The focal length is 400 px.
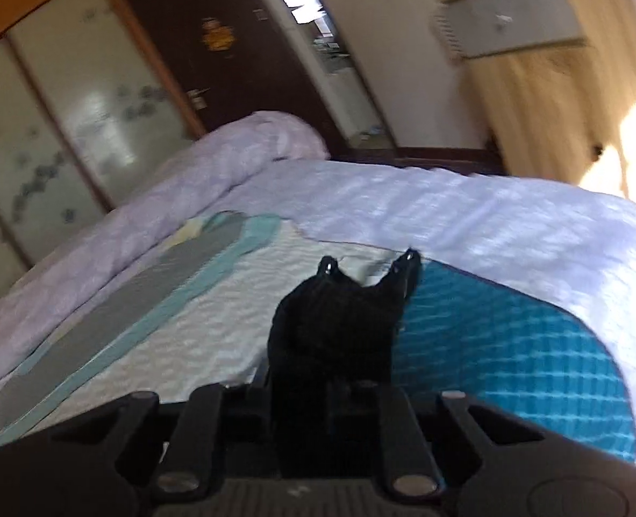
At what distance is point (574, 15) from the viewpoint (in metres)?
0.542

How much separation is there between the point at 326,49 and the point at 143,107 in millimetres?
1476

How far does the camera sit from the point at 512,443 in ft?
0.223

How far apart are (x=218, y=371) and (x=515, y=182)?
1.247ft

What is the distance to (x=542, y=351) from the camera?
0.201 metres

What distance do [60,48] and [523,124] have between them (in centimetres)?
242.4

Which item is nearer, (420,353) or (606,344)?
(606,344)

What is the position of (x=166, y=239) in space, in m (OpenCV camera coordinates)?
(-0.442, -0.058, 1.125)

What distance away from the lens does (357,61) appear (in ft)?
6.707

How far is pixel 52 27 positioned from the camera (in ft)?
5.701

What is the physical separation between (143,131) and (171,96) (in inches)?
10.81

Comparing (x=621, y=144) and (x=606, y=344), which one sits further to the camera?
(x=621, y=144)

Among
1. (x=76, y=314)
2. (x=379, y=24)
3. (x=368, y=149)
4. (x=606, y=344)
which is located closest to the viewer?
(x=606, y=344)

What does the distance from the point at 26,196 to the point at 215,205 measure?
5.534 feet

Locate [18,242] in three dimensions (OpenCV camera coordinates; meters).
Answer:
(-1.837, -0.115, 1.982)

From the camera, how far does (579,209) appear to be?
0.282 metres

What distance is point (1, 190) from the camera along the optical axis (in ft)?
6.111

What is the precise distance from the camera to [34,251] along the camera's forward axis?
2040mm

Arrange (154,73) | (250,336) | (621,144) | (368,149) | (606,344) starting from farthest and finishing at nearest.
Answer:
(368,149) > (154,73) > (621,144) > (250,336) > (606,344)

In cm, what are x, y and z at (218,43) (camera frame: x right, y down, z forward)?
(-66.2, -148.3, 243.1)

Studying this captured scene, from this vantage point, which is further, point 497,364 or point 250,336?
point 250,336

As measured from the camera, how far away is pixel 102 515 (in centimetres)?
4.3

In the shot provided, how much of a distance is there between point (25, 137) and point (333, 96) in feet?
7.111
